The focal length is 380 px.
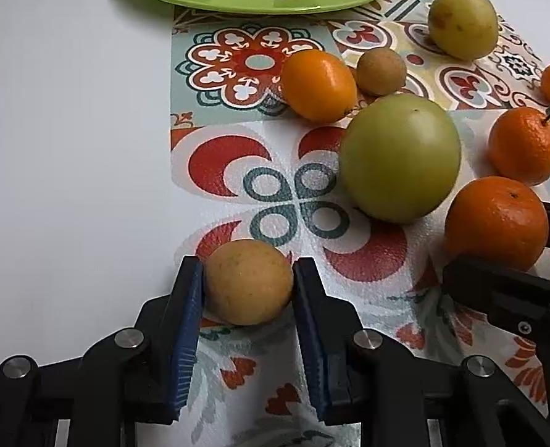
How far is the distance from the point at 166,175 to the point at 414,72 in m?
0.155

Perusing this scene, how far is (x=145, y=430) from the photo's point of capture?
0.346ft

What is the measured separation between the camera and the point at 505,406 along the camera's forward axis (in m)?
0.060

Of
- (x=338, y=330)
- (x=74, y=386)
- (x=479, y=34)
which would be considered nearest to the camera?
(x=74, y=386)

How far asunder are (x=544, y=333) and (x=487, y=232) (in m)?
0.042

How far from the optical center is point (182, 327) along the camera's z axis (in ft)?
0.287

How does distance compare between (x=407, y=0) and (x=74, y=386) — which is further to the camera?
(x=407, y=0)

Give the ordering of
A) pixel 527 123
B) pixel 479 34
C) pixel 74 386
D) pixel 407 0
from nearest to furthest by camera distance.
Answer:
pixel 74 386 < pixel 527 123 < pixel 479 34 < pixel 407 0

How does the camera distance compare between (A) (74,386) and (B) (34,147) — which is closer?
(A) (74,386)

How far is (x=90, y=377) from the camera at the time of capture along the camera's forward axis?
6.7cm

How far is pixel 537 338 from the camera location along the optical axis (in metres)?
0.087

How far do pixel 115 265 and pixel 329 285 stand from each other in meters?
0.079

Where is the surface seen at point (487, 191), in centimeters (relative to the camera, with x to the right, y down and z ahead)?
(7.6, -0.9, 12.0)

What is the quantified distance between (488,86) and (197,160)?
0.188 m

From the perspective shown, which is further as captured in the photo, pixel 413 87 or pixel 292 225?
pixel 413 87

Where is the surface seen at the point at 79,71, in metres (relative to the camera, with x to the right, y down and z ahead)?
(-0.111, -0.084, 0.183)

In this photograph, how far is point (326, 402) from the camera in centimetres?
7.3

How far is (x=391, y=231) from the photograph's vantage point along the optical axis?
0.149 metres

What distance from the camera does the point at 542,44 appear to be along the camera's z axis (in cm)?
25.4

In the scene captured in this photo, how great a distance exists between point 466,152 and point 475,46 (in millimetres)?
77

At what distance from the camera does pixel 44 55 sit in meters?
0.190

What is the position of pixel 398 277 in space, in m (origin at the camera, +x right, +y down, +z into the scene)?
(0.047, 0.021, 0.140)

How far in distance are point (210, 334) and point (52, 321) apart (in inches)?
2.31
